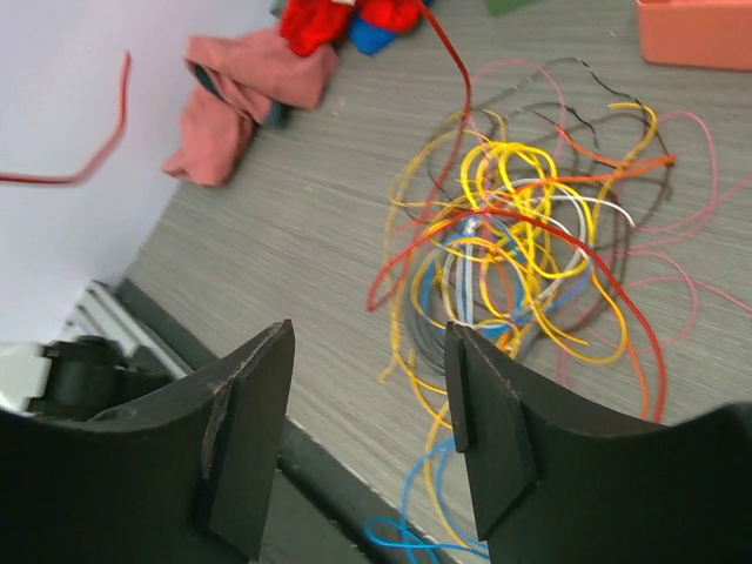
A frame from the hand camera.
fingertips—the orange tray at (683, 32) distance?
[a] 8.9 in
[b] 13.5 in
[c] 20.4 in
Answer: b
